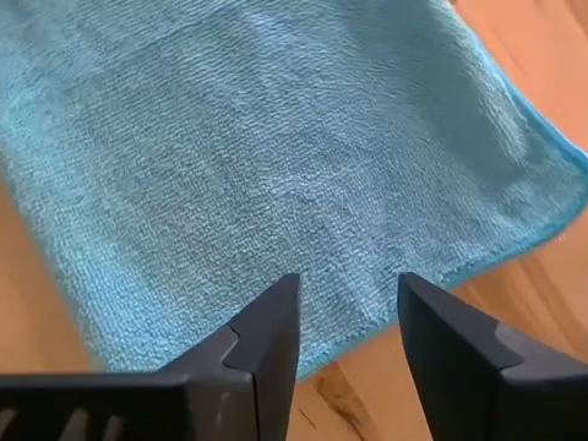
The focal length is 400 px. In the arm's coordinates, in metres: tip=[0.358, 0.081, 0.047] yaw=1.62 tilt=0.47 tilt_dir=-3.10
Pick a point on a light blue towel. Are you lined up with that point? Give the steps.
Light blue towel: at (239, 141)
Going straight down, the gripper lands at: (340, 283)
Offset right in the image ≈ -0.041 m
Offset up in the image ≈ 0.058 m
Image right, in the arm's axes = (cos(yaw), sin(yaw)) = (cos(1.62), sin(1.62)) = (-0.049, 0.999)
Image up, in the arm's axes = (-sin(yaw), cos(yaw)) = (-0.999, -0.049)
Move = offset right · image right + offset up · image up = -0.041 · (-0.049, 0.999) + 0.058 · (-0.999, -0.049) = (-0.056, -0.044) m
New position = tip + move = (0.358, 0.081) + (-0.056, -0.044) = (0.302, 0.037) m
Distance to move = √((-0.056)² + (-0.044)²) = 0.071 m
Lined up (within 0.02 m)? 0.071 ≥ 0.02, so no
